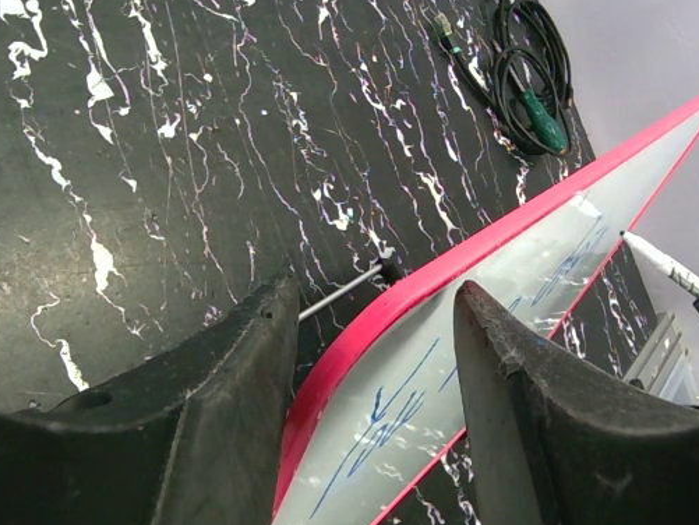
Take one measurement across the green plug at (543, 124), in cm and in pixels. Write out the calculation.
Actual size ≈ 9.0 cm
Edges: (522, 92), (563, 154)
Size in the image = √((563 - 522)² + (154 - 92)²) = 74 px
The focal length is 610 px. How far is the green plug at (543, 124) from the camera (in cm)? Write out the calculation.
Depth = focal length × actual size / size in the image = 610 × 9.0 / 74 = 74.2 cm
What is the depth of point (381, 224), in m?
0.512
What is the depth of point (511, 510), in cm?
8.3
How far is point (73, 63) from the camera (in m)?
0.356
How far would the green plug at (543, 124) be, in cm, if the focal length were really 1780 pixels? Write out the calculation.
Depth = focal length × actual size / size in the image = 1780 × 9.0 / 74 = 216.5 cm
